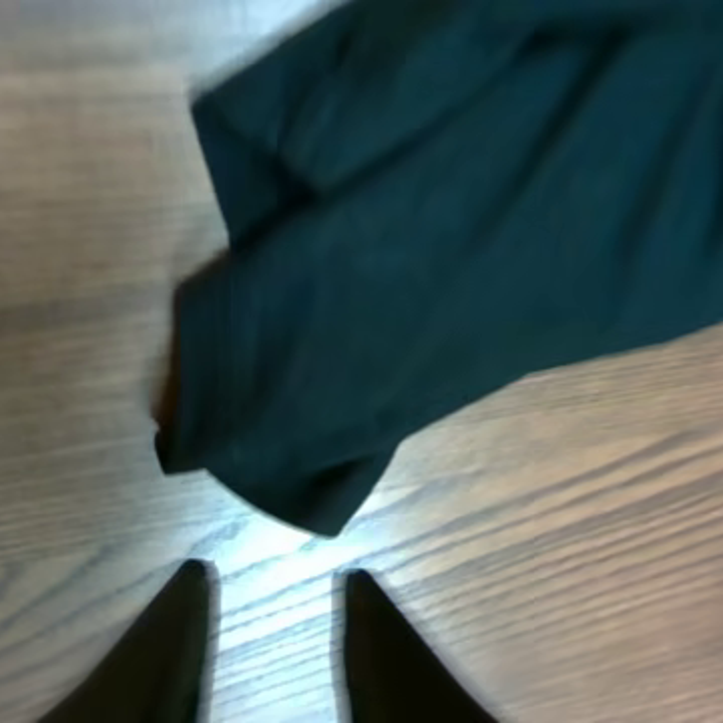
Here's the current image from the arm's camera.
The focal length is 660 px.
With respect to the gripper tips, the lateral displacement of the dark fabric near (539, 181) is 7.9 centimeters right.
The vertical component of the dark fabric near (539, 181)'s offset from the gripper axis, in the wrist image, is 3.5 centimeters up.
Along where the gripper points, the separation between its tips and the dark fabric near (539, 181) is 13.0 centimeters.
